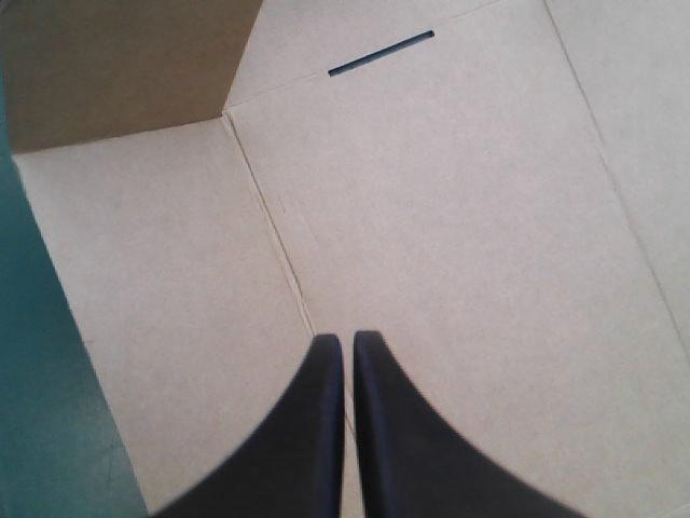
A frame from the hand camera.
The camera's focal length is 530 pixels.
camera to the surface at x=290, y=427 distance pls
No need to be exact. The surface at x=290, y=427 sits about 3 inches away.
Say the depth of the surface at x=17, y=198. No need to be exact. Roughly 11 inches.
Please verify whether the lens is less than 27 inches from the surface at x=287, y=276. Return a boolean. true
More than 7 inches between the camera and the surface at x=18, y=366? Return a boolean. true
